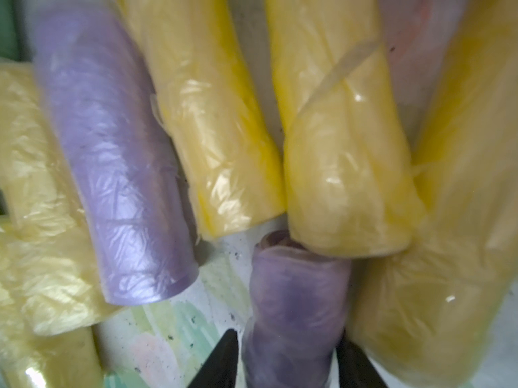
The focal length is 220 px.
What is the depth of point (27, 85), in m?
0.082
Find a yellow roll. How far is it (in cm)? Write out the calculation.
Location: (183, 34)
Edges: (162, 121), (253, 90)
Span in the image = √((253 − 162)² + (121 − 90)²) = 96 px
Physical span ≈ 3.0 cm
Distance = focal length × physical span / span in the image = 220 × 3.0 / 96 = 6.9 cm
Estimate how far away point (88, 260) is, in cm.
9.5
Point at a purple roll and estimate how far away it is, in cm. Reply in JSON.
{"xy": [92, 75], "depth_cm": 7.4}
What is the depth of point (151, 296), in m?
0.089
